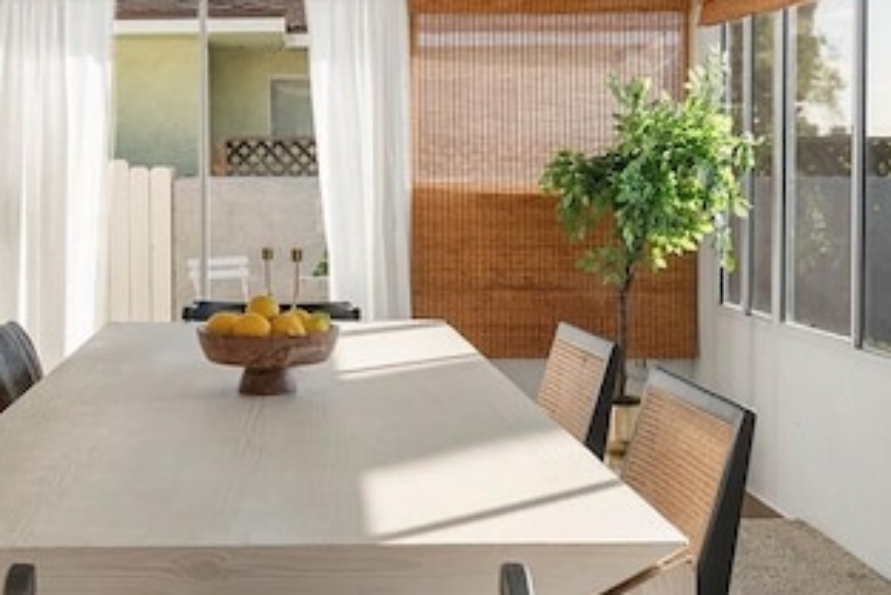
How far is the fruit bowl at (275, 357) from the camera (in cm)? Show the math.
Opposite edges: (198, 344), (336, 343)
True size: about 27.3 cm
Size in the image = sqrt((336 - 198)^2 + (344 - 343)^2) = 138 px
Focal length: about 1250 px
Distance = focal length * true size / size in the image = 1250 * 27.3 / 138 = 247.3 cm
